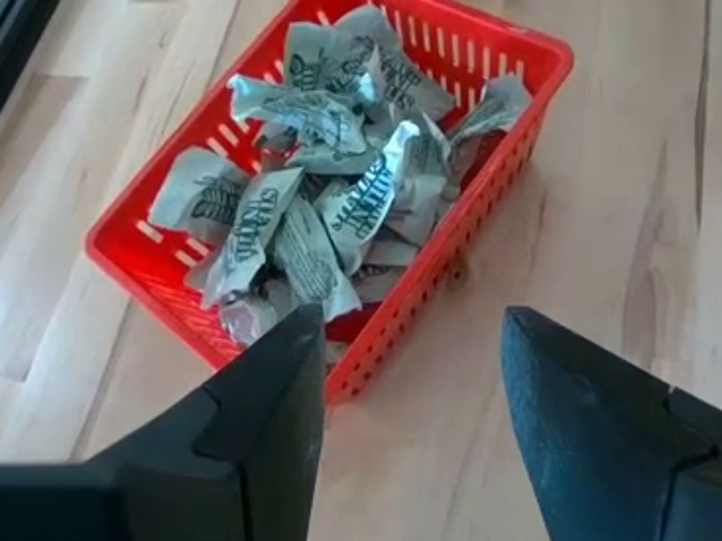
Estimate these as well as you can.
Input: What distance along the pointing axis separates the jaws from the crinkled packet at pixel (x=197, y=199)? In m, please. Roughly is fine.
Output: Roughly 0.13 m
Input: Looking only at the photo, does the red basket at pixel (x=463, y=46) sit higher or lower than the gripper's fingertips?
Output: Higher
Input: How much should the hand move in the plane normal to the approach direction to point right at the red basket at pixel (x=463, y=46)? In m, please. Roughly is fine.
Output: Right by 0.03 m, up by 0.04 m
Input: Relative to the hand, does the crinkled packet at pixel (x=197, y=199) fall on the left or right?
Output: Left
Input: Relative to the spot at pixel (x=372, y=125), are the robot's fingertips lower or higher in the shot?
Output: Lower
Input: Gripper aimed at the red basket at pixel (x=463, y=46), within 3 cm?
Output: Nope
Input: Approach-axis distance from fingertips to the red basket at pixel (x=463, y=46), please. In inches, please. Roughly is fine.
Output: Roughly 6 in
